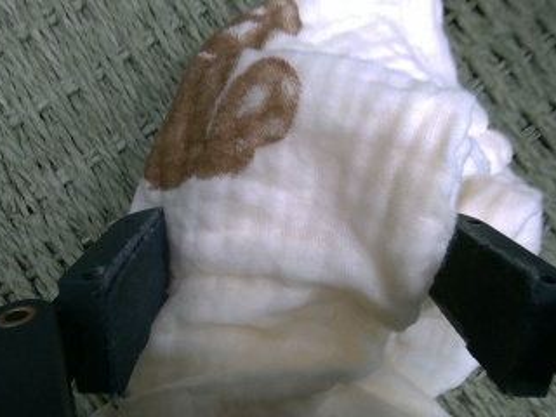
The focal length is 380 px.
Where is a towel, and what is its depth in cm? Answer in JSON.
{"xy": [327, 152], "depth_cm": 8.3}
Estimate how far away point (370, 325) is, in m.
0.08
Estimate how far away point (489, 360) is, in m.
0.07
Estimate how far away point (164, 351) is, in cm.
8.4
